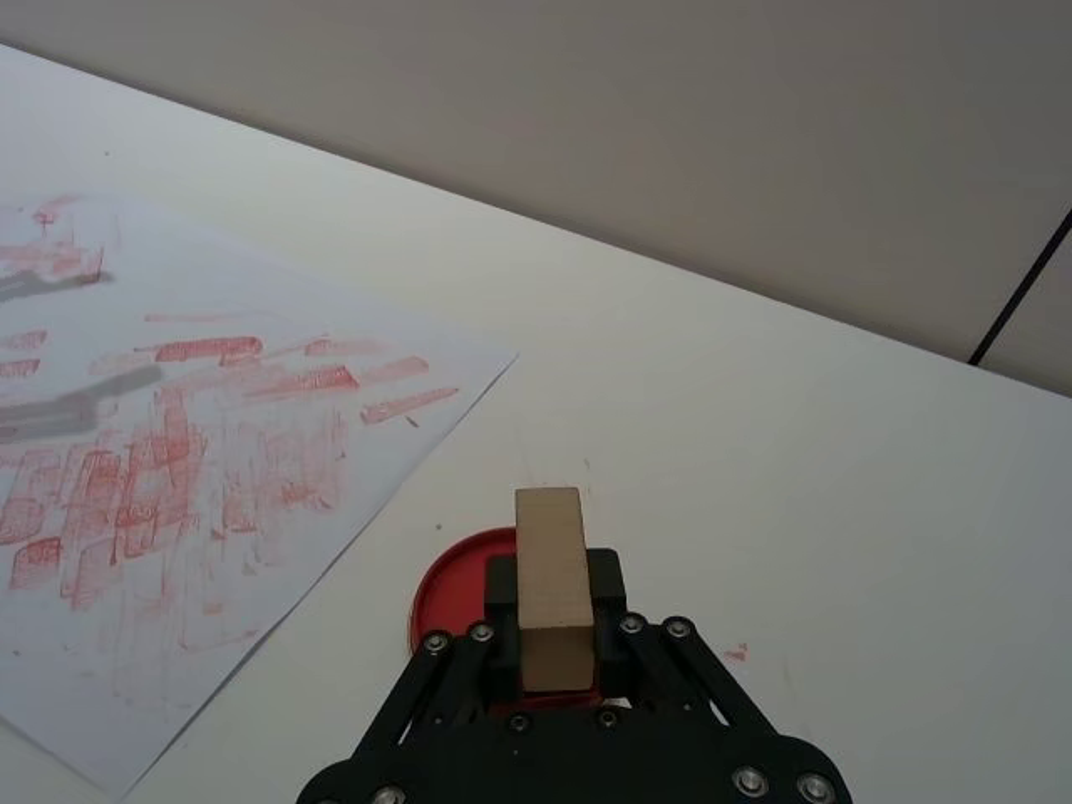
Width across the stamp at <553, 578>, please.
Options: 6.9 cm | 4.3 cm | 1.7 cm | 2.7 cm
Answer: 1.7 cm
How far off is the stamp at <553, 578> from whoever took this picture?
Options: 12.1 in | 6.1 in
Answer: 6.1 in
